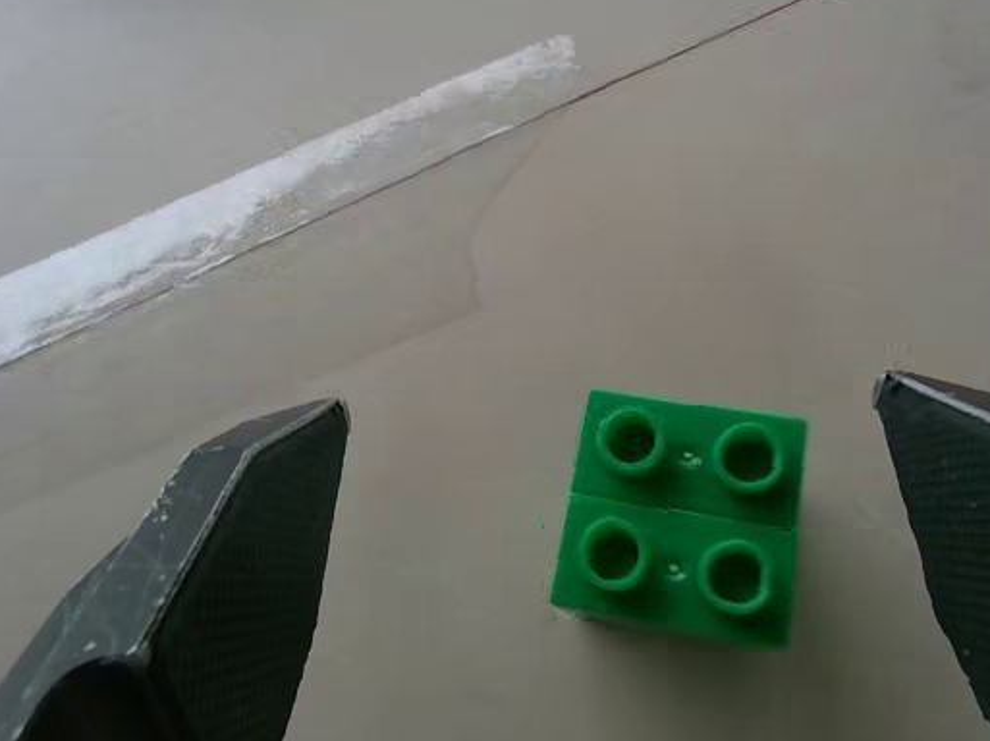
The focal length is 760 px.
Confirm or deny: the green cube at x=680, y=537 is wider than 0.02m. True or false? True
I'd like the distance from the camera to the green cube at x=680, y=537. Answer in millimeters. 101
